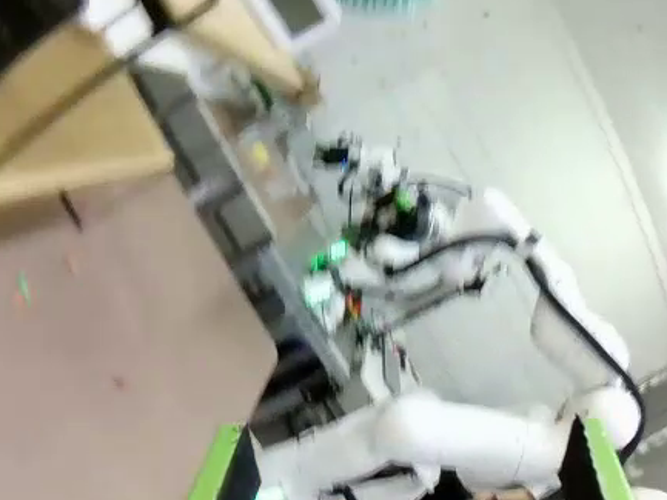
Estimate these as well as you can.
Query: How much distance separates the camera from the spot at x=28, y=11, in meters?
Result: 0.301
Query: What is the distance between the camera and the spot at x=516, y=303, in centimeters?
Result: 359.8
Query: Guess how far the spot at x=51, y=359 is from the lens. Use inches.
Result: 20.0
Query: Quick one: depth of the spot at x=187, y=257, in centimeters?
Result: 93.1
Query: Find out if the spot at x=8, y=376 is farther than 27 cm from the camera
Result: Yes
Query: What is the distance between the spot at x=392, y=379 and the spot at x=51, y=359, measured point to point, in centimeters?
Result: 216.7
